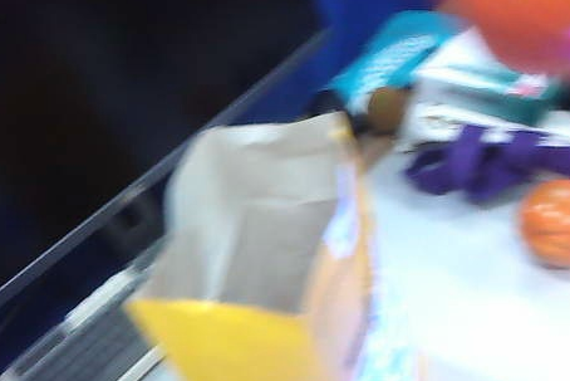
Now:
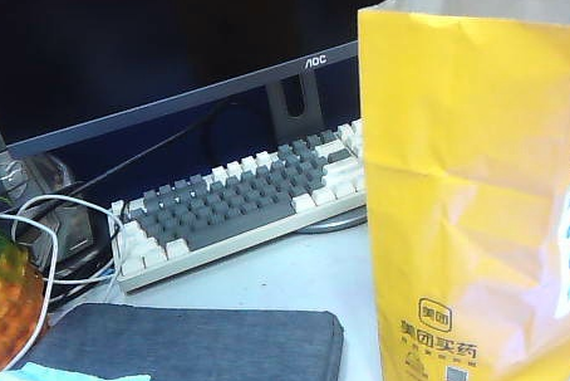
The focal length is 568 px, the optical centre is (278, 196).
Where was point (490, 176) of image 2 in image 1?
out of view
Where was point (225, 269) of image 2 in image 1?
out of view
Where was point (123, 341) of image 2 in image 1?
out of view
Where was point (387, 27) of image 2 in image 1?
[165, 310]
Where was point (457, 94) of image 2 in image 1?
[246, 352]
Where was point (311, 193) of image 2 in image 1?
hidden
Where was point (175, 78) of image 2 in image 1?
out of view
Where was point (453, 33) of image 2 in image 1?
[222, 314]
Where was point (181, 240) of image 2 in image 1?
out of view
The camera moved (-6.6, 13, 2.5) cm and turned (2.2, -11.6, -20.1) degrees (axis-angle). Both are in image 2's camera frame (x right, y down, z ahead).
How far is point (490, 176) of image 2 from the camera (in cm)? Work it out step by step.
In image 1: out of view, so can't triangulate
Depth by eye ~ 25.9 cm
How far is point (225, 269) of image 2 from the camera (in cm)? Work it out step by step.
In image 1: out of view, so can't triangulate
Depth by eye ~ 60.5 cm
